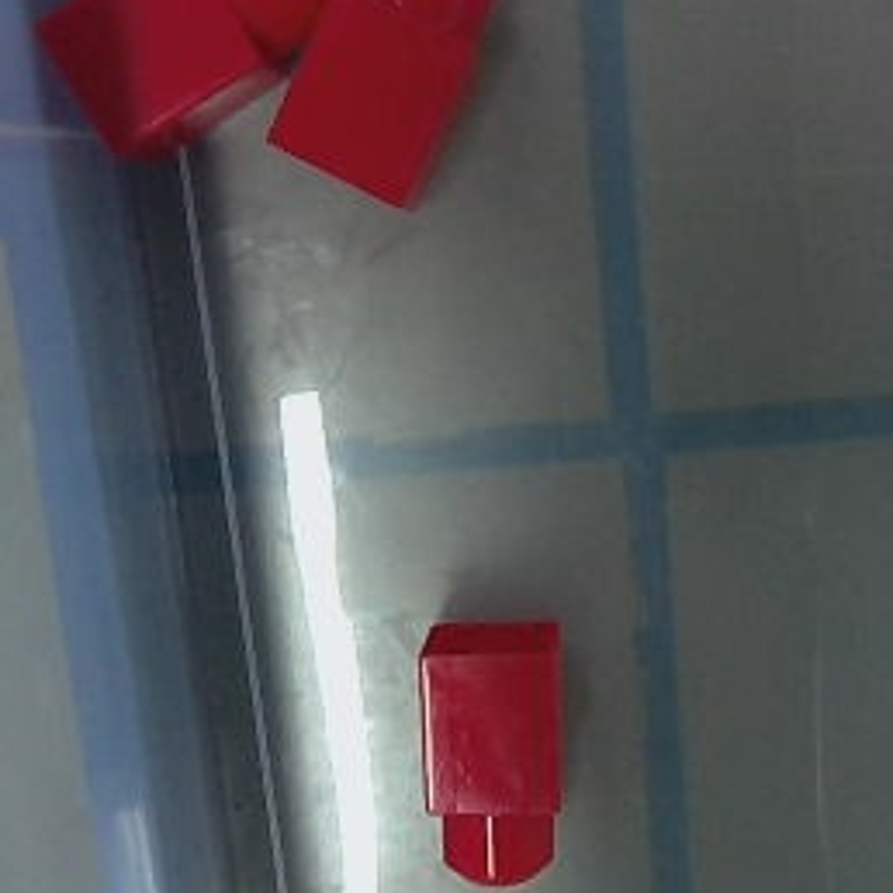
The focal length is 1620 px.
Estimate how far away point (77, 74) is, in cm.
34.3
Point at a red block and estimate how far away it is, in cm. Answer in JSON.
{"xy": [489, 745], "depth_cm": 37.9}
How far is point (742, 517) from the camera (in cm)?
39.2
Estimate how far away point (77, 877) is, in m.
0.342
